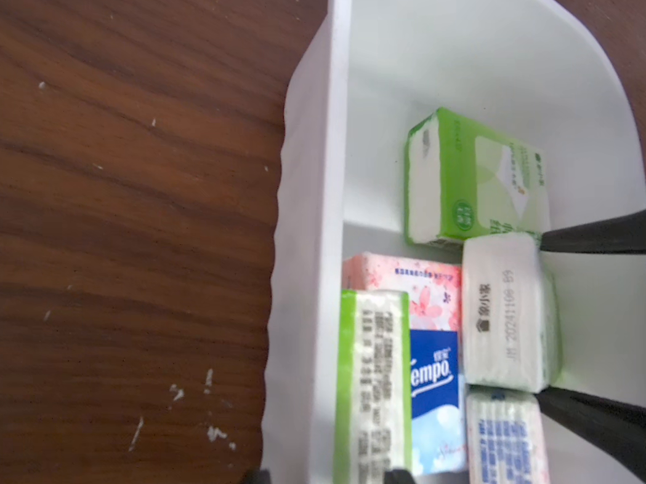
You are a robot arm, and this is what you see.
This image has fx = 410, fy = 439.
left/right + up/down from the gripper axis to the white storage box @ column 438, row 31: Right 42 mm, up 83 mm
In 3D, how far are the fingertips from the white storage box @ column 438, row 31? 161 mm
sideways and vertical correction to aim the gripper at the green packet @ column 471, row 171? Right 57 mm, up 33 mm
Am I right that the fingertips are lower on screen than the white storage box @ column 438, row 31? Yes
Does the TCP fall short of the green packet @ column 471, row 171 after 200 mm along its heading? No
